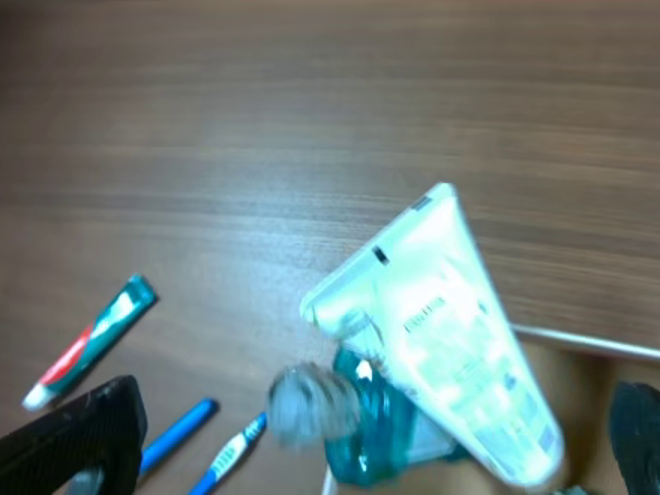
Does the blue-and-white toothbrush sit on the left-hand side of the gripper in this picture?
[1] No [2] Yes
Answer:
2
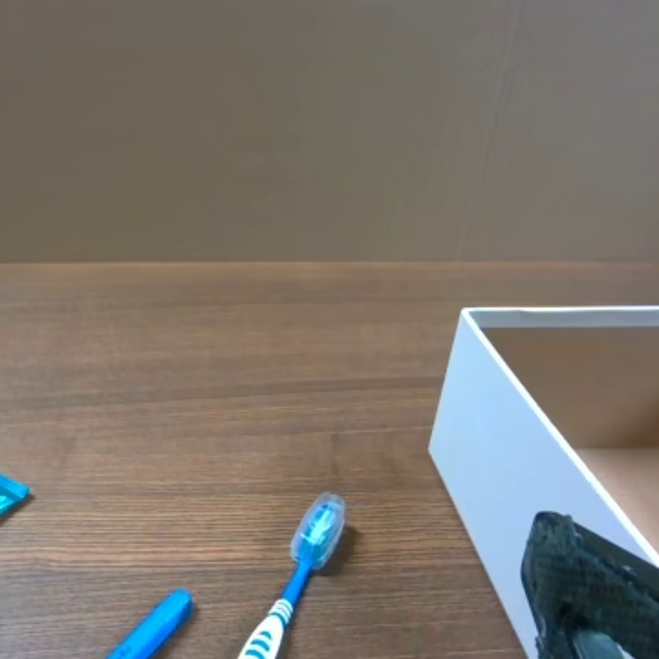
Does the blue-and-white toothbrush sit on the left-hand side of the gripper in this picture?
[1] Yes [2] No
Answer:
2
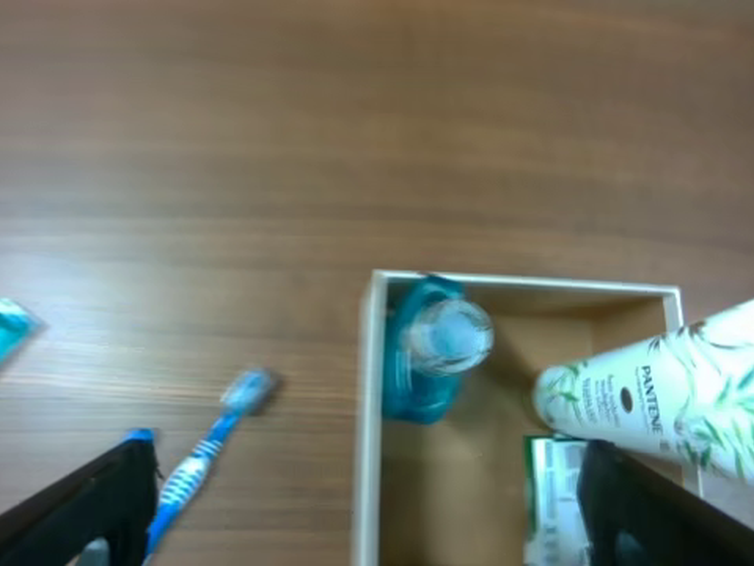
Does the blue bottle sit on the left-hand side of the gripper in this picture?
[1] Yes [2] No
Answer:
2
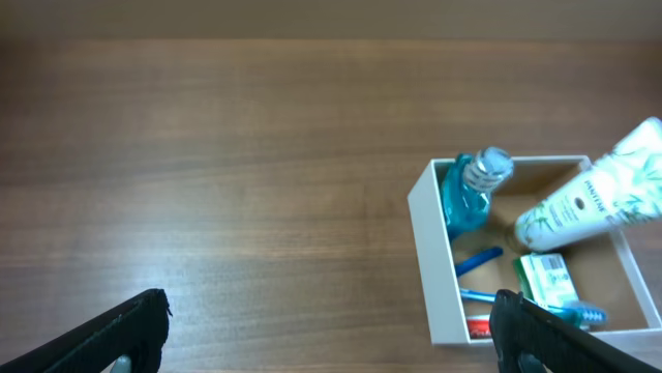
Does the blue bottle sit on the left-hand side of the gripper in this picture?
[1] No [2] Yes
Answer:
1
